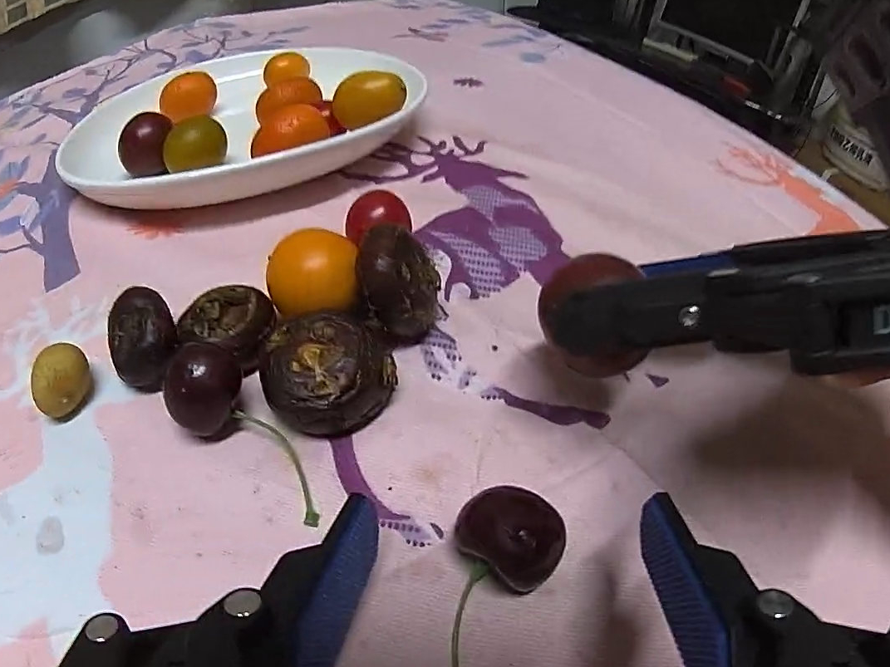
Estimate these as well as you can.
the dark cherry at (511, 537) width, estimated: 3 centimetres
d(the dark cherry at (511, 537), the thin green stem at (456, 635)): 3 centimetres
